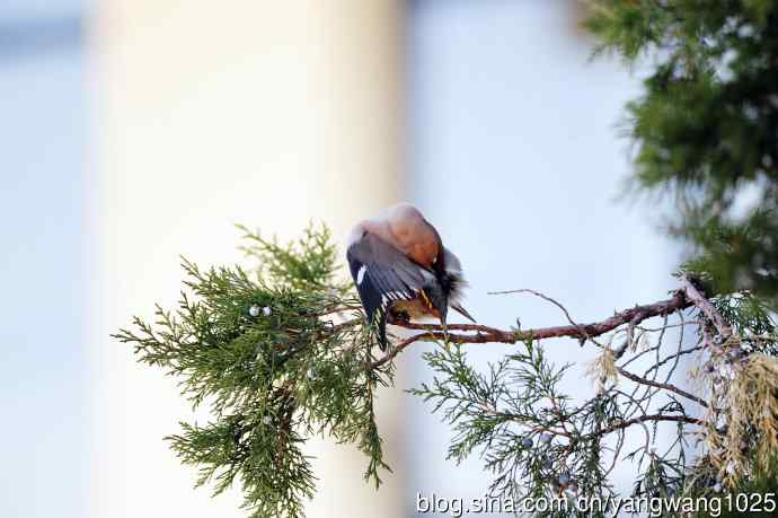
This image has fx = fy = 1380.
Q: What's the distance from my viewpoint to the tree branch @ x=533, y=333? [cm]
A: It's 110.1 centimeters away.
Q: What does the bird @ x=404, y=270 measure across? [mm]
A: Approximately 87 millimeters.
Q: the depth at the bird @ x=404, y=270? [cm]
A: The bird @ x=404, y=270 sits about 119.3 centimeters away.
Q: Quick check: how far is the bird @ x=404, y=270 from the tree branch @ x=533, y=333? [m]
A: That's roughly 0.146 meters.
